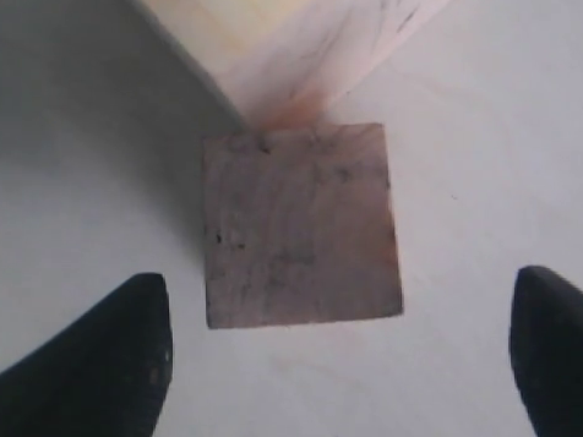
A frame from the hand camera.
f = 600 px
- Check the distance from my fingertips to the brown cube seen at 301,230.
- 0.02 m
